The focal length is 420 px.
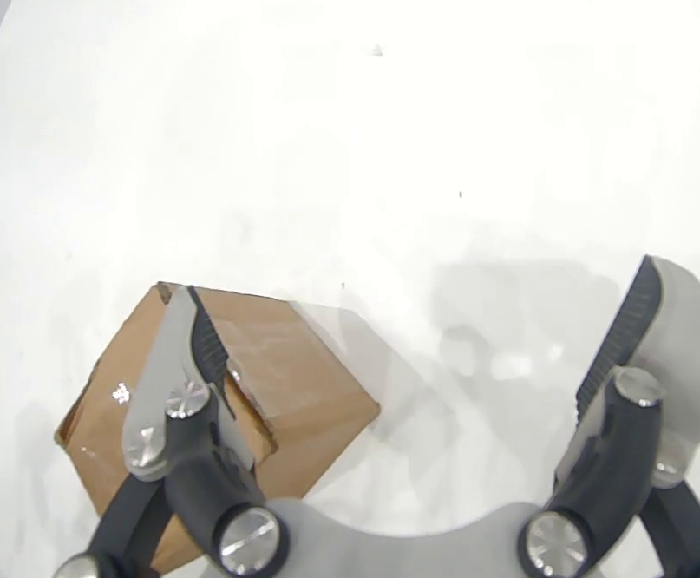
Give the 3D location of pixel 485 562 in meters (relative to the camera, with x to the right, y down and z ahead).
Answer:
(0.018, 0.036, 0.055)

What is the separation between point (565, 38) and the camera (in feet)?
0.609

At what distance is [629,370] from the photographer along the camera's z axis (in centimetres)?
7.7

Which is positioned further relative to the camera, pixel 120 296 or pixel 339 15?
pixel 120 296

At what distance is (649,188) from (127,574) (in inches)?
8.17

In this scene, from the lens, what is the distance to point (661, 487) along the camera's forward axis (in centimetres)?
7.6

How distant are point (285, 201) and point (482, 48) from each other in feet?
0.449

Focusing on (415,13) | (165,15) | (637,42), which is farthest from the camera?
(165,15)

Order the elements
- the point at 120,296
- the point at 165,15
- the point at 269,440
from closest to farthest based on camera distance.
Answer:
the point at 269,440, the point at 120,296, the point at 165,15

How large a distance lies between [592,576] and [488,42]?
229mm

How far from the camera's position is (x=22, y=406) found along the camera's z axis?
33.8cm

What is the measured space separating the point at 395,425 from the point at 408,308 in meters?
0.056

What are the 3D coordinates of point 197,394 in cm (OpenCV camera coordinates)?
(-3.0, 2.2, 9.0)

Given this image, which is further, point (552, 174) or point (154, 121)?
point (154, 121)

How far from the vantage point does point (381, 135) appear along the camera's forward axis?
0.740 feet

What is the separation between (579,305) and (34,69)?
0.530 m

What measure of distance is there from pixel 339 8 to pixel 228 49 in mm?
89

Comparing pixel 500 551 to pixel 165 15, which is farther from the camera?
pixel 165 15

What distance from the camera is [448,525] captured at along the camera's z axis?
18.3 cm

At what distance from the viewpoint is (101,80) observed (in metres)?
0.358

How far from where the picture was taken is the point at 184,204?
11.32 inches

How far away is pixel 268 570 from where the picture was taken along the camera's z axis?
0.187ft

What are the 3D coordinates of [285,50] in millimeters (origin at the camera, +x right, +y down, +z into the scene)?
(-40, -155, 267)
